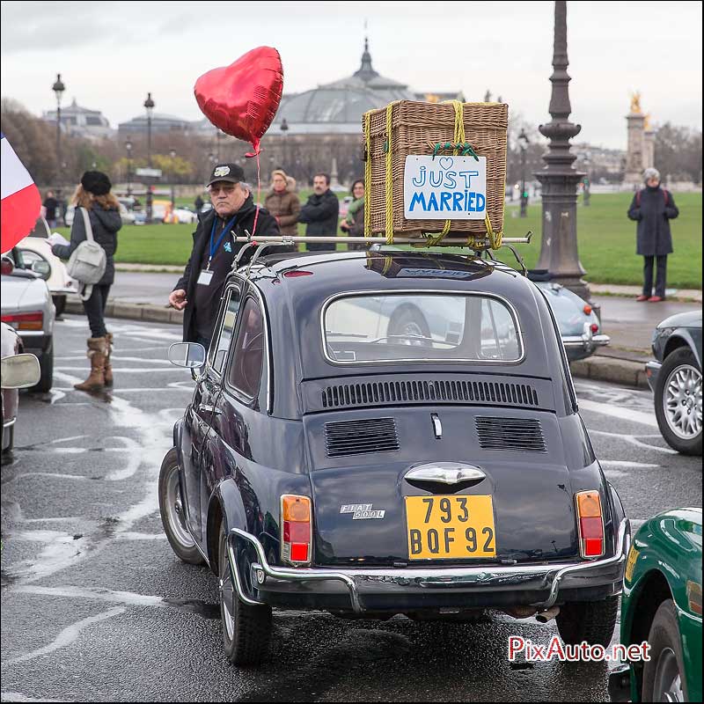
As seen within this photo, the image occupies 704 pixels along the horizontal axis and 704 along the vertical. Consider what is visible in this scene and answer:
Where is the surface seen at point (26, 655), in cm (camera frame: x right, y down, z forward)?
(-126, 117, 502)

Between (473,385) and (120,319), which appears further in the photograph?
(120,319)

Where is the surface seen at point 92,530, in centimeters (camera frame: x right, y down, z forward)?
(-143, 98, 718)

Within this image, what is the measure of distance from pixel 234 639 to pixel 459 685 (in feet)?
2.79

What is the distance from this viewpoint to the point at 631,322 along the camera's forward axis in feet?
56.2

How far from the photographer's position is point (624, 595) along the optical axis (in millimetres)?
3834

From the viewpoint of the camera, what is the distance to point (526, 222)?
198 feet

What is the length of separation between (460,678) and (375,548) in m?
0.72

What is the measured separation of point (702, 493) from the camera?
26.1ft

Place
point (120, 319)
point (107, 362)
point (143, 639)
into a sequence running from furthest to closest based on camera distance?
point (120, 319) > point (107, 362) > point (143, 639)

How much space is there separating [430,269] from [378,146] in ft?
4.27

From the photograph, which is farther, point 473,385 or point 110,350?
point 110,350

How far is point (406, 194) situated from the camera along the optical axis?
238 inches

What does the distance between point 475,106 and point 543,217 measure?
10.8 meters

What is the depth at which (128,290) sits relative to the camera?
2317cm

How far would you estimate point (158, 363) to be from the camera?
47.4 ft

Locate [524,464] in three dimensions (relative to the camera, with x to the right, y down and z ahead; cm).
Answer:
(61, 40, 462)

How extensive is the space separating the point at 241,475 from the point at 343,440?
435 mm

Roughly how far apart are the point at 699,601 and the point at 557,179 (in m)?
13.5

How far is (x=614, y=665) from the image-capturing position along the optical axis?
4.92 m

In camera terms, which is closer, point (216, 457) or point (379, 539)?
point (379, 539)

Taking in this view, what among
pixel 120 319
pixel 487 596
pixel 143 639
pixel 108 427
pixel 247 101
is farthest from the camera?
pixel 120 319

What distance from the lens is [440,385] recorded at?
4871 millimetres
